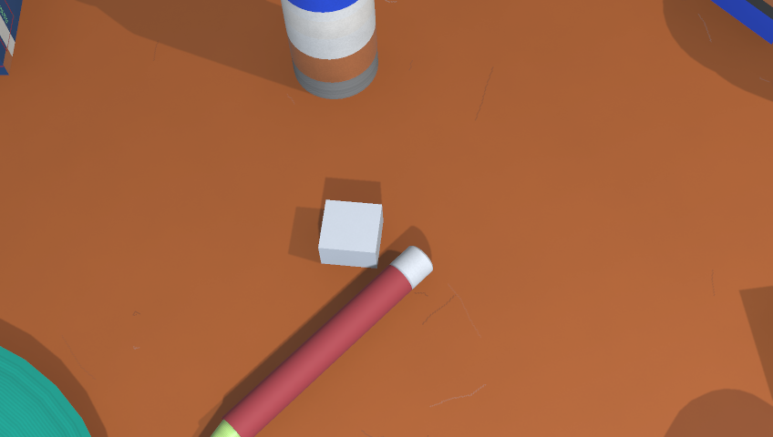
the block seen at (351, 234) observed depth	51.6 centimetres
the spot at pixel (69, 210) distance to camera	54.6 centimetres
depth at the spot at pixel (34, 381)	48.9 centimetres
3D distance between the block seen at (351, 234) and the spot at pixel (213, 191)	7.9 centimetres
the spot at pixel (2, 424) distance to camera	48.4 centimetres
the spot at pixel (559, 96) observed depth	56.8 centimetres
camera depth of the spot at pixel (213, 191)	54.8 centimetres
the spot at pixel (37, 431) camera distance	48.1 centimetres
